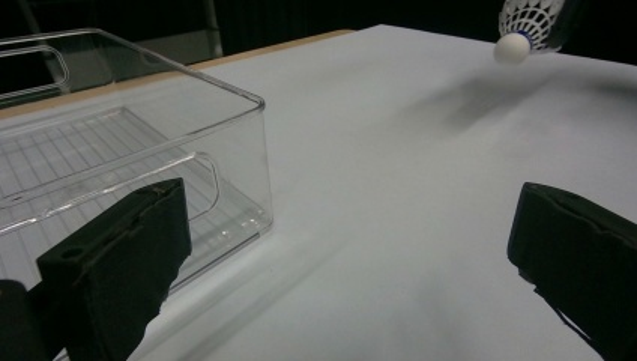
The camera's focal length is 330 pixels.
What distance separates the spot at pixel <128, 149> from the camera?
Approximately 0.272 m.
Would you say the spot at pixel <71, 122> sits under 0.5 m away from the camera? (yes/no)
Yes.
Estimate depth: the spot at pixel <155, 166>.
Approximately 0.125 m.
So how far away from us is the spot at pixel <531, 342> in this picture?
Approximately 0.143 m.
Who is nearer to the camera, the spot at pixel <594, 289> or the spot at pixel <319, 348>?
The spot at pixel <594, 289>.
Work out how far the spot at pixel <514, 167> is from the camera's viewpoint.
Approximately 0.253 m.
